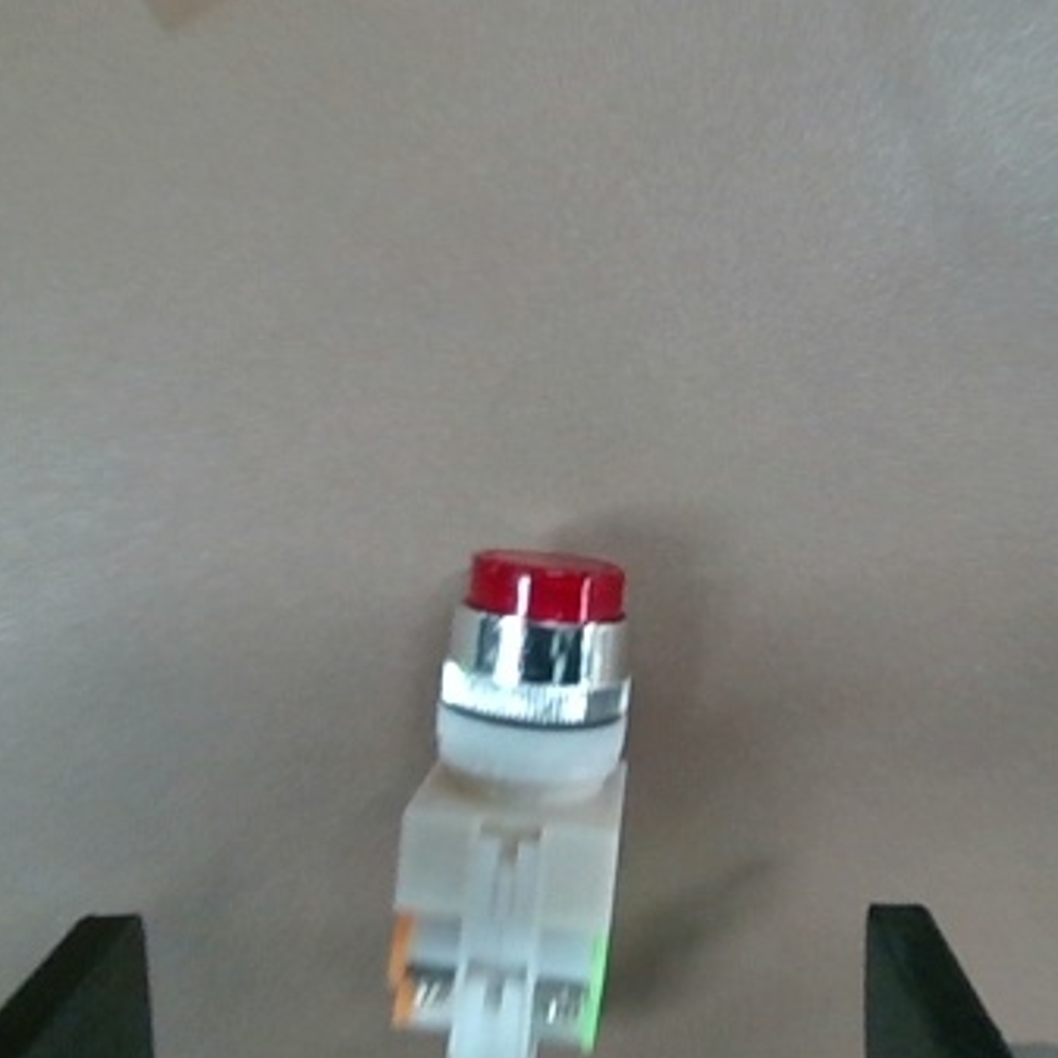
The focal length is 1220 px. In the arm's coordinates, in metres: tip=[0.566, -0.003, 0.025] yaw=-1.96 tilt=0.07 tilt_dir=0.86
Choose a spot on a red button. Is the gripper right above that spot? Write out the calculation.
Red button: at (522, 811)
Spot straight below the gripper: (522, 910)
Offset right in the picture: about 0.000 m
Offset up in the picture: about 0.013 m
Picture right, in the arm's axes = (cos(yaw), sin(yaw)) = (cos(-1.96), sin(-1.96)) = (-0.379, -0.925)
Picture up, in the arm's axes = (-sin(yaw), cos(yaw)) = (0.925, -0.379)
Move = offset right * picture right + offset up * picture up = 0.000 * (-0.379, -0.925) + 0.013 * (0.925, -0.379) = (0.012, -0.005) m
Goal = tip + move = (0.566, -0.003) + (0.012, -0.005) = (0.578, -0.008) m
Length of the move = sqrt(0.012^2 + (-0.005)^2) = 0.013 m
Lined up (within 0.02 m)? 0.013 < 0.02, so yes
